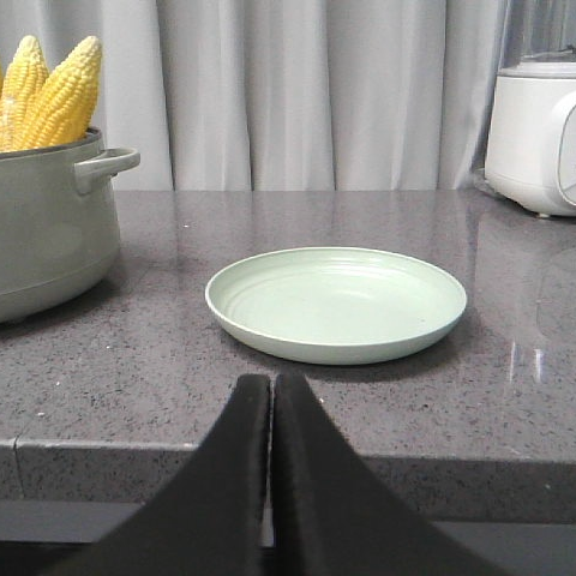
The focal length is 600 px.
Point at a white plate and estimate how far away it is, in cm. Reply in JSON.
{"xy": [304, 305], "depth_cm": 47.5}
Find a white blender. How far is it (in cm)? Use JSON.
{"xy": [574, 126], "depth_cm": 65.7}
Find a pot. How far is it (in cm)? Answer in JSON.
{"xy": [0, 237], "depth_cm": 42.1}
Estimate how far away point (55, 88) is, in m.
0.473
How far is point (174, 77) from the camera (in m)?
0.880
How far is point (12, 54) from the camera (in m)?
0.883
